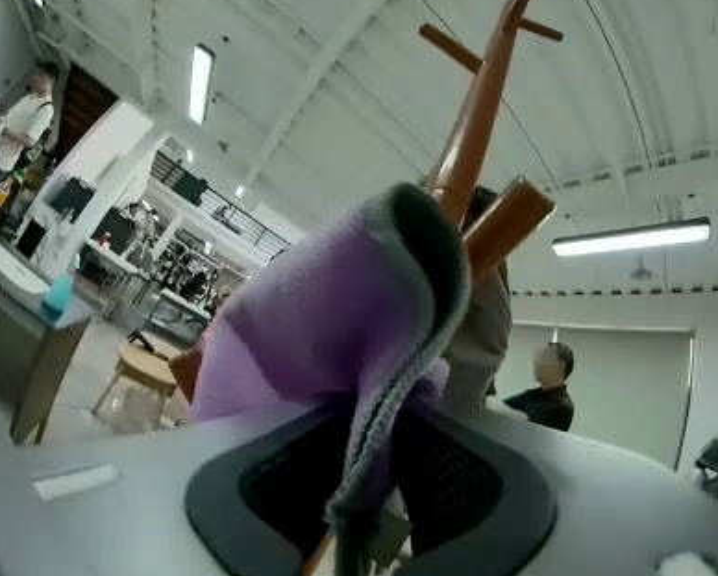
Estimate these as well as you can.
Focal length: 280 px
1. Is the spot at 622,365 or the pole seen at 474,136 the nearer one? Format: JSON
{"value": "pole seen at 474,136"}
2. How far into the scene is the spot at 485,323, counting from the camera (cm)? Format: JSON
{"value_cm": 15.7}
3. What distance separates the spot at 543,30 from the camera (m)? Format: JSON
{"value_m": 0.283}
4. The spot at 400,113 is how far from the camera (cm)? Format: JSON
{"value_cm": 188.9}
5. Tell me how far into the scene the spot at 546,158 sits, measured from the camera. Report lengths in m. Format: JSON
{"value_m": 1.632}
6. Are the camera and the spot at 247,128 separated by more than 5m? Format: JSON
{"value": false}
